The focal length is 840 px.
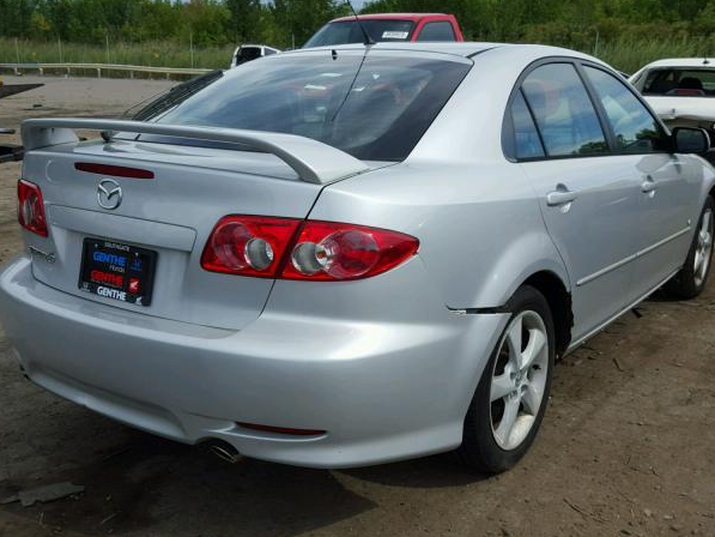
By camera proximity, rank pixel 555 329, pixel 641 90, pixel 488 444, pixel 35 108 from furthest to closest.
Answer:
pixel 35 108
pixel 641 90
pixel 555 329
pixel 488 444

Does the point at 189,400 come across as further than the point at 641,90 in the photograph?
No

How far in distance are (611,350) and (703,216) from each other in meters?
1.42

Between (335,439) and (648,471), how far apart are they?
54.8 inches

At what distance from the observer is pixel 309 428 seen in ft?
8.12

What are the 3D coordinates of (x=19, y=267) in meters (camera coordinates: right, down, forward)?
(-1.27, 0.00, 3.16)

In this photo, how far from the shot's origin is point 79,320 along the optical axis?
2.70 meters

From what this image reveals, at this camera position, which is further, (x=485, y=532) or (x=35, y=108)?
(x=35, y=108)

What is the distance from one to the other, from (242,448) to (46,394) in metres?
1.75

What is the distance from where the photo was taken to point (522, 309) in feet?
10.0

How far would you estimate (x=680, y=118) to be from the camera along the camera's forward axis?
7.60 meters

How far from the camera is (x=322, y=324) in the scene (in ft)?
8.01

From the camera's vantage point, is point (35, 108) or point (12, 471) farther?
point (35, 108)

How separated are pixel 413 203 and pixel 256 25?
50.9 meters

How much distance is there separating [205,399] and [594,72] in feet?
8.90

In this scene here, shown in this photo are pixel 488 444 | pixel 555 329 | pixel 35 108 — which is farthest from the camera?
pixel 35 108

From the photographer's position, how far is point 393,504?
2.98 m

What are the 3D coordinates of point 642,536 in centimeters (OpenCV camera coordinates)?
(94, 88, 279)

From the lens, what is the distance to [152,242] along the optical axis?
262cm

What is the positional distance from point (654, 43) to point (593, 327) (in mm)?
22755

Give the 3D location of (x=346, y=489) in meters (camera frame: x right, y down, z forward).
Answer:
(-0.04, 0.81, 3.09)

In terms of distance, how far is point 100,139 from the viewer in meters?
3.41

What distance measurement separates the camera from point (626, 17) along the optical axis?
5406 centimetres
